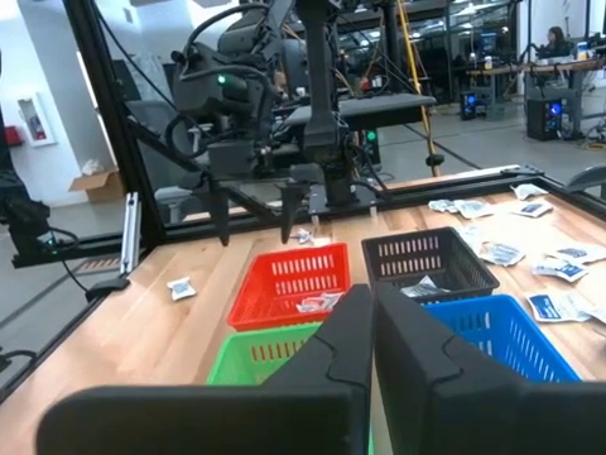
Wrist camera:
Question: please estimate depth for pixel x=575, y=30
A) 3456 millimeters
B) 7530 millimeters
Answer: A) 3456 millimeters

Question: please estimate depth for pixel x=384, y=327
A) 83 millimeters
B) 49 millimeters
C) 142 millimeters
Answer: A) 83 millimeters

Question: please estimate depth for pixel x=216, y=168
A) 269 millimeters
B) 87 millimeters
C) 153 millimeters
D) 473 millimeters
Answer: D) 473 millimeters

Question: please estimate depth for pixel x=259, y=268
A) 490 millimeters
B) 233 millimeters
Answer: A) 490 millimeters

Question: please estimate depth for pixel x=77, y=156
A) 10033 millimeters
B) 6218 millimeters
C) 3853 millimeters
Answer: C) 3853 millimeters

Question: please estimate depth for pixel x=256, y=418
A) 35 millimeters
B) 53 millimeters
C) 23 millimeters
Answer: A) 35 millimeters

